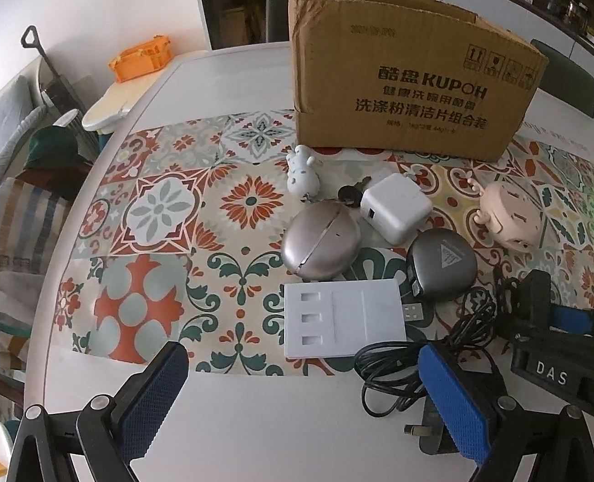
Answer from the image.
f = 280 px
Identify the one closer to the camera: point (478,328) or point (155,159).
=> point (478,328)
I want to know how far point (287,357) is from the camera. Report lengths in m. Round it.
=> 0.16
Pick the farther one: point (288,158) or point (287,54).
=> point (287,54)
What distance is point (361,434) from the camera at, in m? Round it.
=> 0.14
